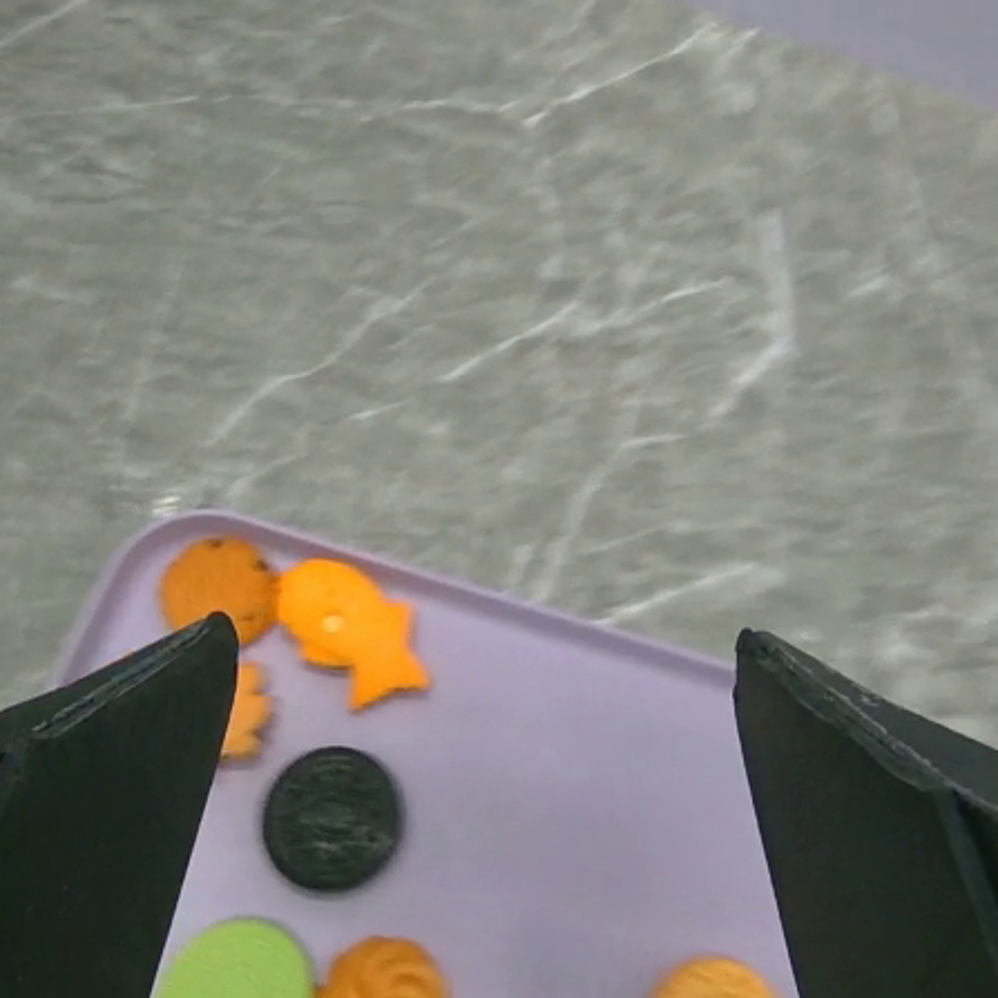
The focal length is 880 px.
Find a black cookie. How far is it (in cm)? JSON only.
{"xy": [333, 804], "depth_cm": 28.2}
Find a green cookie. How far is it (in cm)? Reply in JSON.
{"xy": [235, 994], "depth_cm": 25.6}
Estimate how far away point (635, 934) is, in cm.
29.6
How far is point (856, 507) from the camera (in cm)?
40.3
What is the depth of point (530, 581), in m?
0.35
